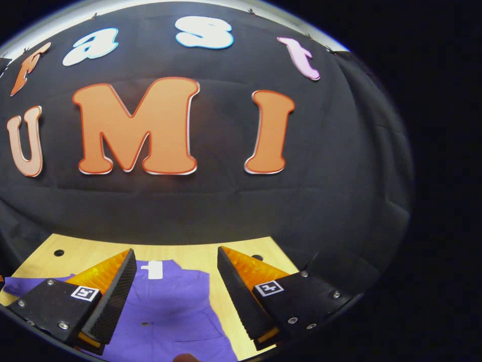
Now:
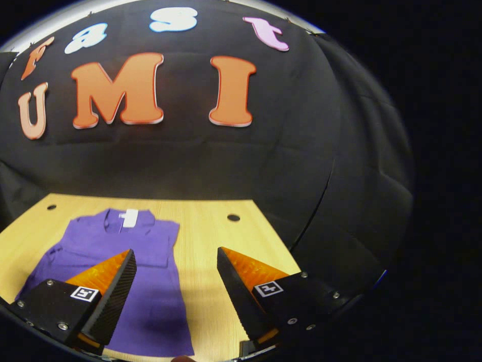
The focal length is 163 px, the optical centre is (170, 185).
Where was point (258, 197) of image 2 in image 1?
[276, 234]
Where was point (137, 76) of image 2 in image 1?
[165, 111]
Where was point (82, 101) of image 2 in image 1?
[90, 138]
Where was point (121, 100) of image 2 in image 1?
[144, 143]
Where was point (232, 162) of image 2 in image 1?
[259, 207]
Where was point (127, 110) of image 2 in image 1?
[152, 157]
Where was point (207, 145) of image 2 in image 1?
[238, 194]
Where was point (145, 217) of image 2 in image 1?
[171, 268]
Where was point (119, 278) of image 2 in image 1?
on the gripper
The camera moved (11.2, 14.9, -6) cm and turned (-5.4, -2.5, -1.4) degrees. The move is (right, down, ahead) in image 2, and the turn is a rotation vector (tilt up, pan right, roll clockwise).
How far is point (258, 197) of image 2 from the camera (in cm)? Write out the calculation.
Match in image 1: (276, 234)
Lens distortion: too large to triangulate
Depth by eye ~ 66.0 cm
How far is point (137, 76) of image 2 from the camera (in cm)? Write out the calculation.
Match in image 1: (165, 111)
Lens distortion: too large to triangulate
Depth by eye ~ 40.6 cm
